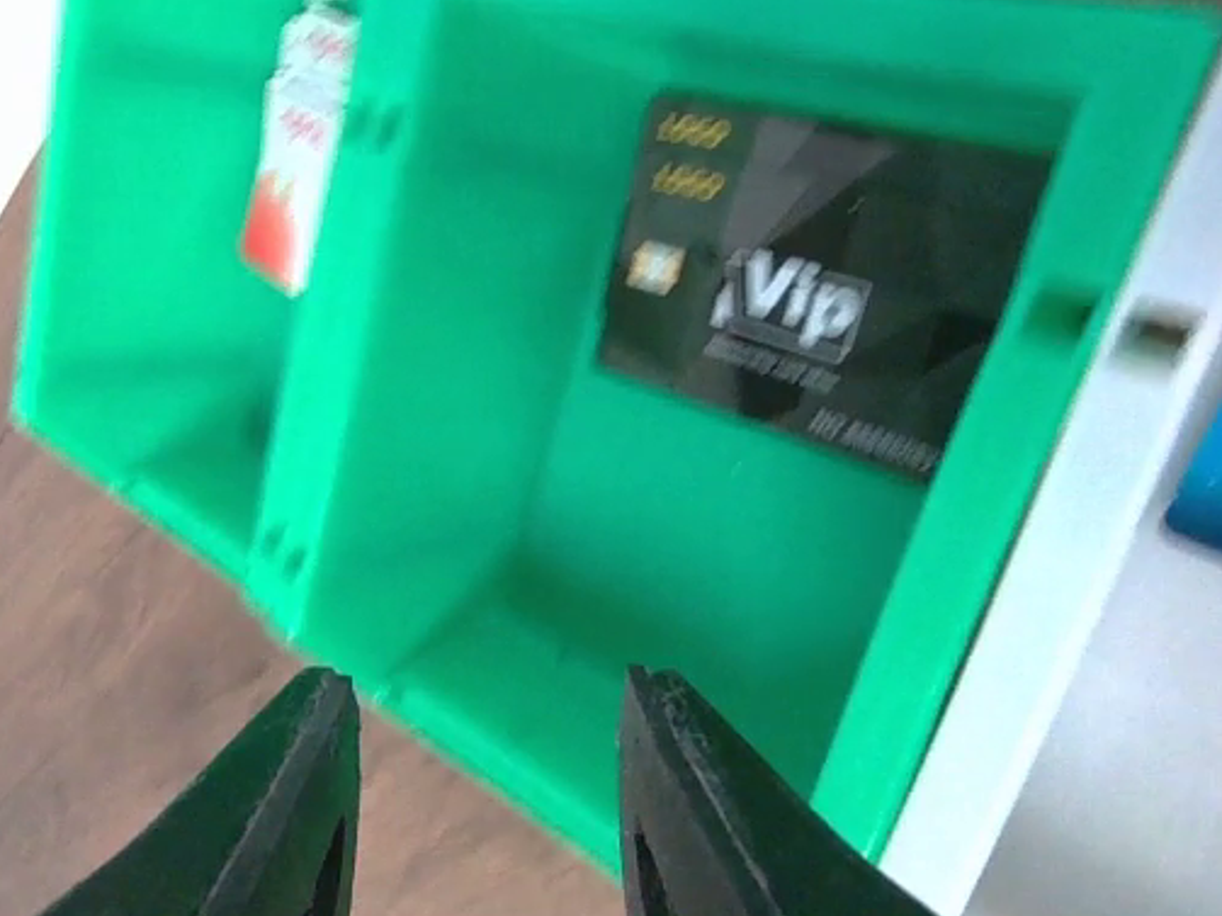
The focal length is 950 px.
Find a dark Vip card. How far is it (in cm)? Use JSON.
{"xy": [810, 285], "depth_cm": 20.1}
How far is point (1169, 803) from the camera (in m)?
0.170
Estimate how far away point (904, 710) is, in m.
0.125
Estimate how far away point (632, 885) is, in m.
0.090
